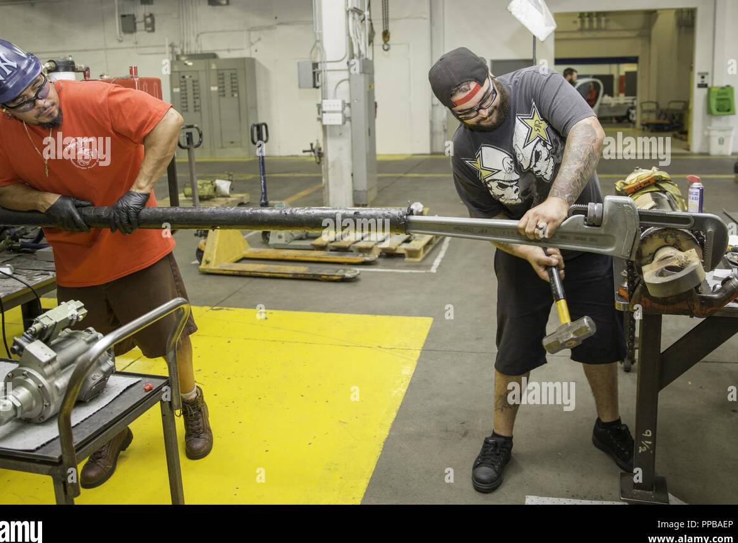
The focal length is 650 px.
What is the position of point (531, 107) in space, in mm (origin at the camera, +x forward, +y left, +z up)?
(2350, -583, 589)

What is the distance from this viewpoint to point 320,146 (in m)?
8.32

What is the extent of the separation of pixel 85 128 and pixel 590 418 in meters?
2.57

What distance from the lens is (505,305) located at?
2641 mm

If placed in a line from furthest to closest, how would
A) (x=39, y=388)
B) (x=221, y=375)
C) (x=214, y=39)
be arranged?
(x=214, y=39)
(x=221, y=375)
(x=39, y=388)

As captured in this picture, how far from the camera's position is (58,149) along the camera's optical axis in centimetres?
240

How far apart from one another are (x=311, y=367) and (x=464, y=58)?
7.10 feet

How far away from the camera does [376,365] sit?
12.6ft

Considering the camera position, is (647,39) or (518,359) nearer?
(518,359)

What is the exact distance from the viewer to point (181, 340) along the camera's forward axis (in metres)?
2.81

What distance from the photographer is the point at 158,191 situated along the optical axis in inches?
410

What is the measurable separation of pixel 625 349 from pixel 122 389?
1857 millimetres

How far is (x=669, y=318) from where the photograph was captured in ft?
14.5

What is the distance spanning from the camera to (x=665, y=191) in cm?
284

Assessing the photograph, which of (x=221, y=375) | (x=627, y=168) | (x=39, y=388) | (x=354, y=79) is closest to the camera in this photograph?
(x=39, y=388)

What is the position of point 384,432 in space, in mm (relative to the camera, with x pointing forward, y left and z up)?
(3110, -72, -760)

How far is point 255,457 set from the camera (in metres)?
2.93

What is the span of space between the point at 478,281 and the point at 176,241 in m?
3.43

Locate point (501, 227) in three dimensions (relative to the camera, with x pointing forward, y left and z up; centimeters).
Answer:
(189, -38, 13)

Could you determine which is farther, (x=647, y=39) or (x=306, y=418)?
(x=647, y=39)

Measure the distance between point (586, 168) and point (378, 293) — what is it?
3160mm

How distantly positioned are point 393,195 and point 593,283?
689cm
